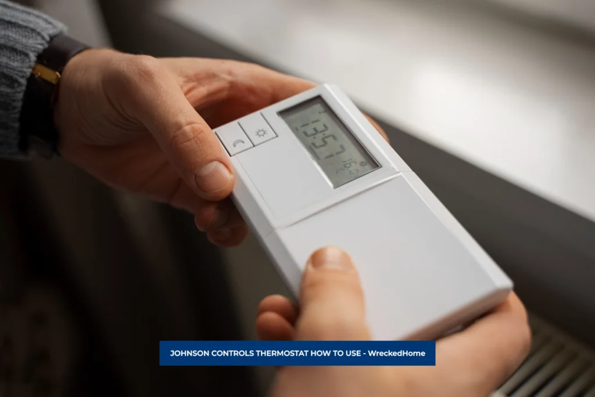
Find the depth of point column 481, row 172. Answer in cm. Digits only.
38

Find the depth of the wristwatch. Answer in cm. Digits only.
42

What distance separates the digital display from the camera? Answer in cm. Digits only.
35

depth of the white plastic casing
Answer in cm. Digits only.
32

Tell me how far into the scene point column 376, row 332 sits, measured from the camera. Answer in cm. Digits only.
29

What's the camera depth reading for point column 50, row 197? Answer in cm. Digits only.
55

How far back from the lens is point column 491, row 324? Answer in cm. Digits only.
30

